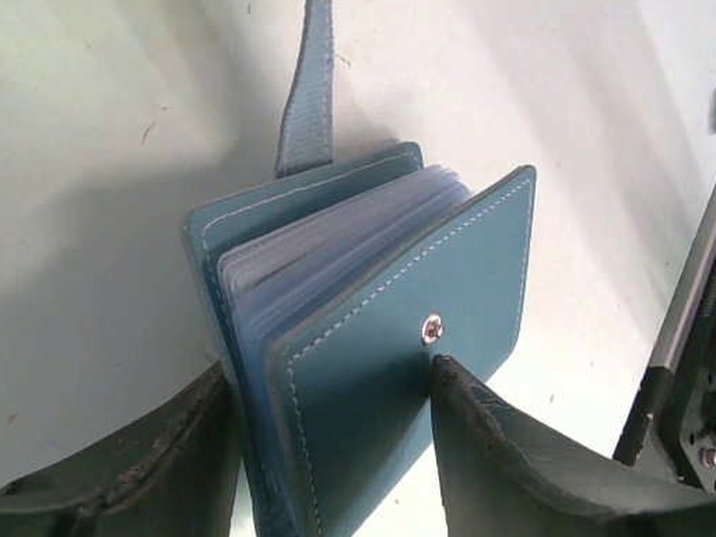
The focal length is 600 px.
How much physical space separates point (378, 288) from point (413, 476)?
94 millimetres

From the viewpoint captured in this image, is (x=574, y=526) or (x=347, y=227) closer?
(x=574, y=526)

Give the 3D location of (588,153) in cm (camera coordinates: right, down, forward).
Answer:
(10.5, -5.3, 28.0)

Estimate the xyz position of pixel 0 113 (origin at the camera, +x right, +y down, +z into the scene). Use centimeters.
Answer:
(-7.4, -3.2, 12.3)

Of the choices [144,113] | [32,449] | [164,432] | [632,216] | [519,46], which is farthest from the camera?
[632,216]

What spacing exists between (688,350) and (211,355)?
0.28m

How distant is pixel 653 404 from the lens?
297 mm

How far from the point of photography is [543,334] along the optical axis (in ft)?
0.80

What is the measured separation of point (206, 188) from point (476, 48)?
13.1 centimetres

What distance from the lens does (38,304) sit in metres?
0.12

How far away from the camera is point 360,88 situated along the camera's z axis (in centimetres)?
19.0

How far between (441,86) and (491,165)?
1.44 inches

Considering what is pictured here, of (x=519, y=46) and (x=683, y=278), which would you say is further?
(x=683, y=278)

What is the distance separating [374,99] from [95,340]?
4.45 inches

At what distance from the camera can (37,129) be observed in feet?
0.42

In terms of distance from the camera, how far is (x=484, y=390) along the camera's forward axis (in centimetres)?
11.5

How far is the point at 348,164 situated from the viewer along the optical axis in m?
0.15

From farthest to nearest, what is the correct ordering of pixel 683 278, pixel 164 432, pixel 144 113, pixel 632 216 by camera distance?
pixel 683 278 → pixel 632 216 → pixel 144 113 → pixel 164 432

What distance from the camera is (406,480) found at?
0.613 feet

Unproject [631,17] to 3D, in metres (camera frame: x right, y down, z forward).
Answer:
(0.143, -0.131, 0.323)

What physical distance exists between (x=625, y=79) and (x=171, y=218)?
0.26 meters

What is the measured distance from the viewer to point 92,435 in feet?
0.42

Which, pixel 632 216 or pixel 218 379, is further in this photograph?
pixel 632 216
